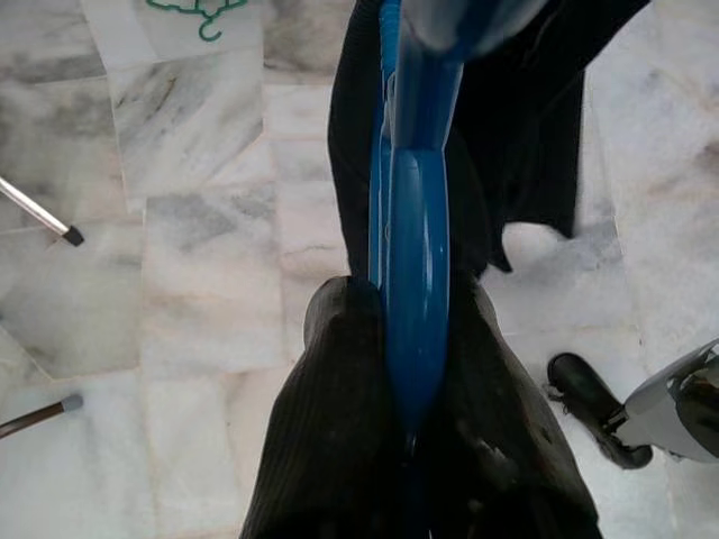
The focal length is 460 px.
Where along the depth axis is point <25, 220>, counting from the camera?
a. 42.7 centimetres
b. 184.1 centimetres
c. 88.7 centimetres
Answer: c.
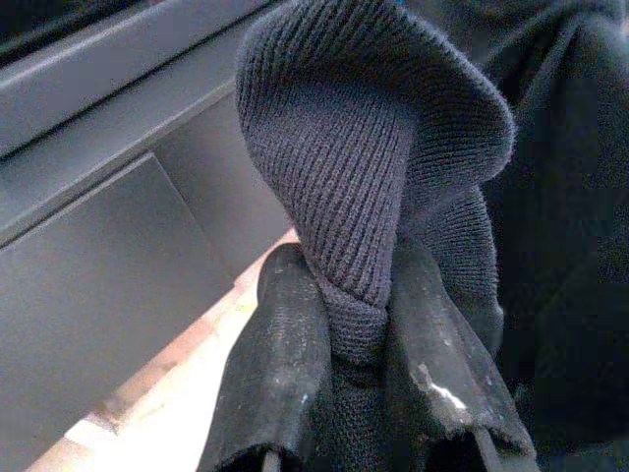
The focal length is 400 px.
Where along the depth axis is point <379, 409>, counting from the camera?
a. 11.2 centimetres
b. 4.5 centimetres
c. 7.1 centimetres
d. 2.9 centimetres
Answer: c.
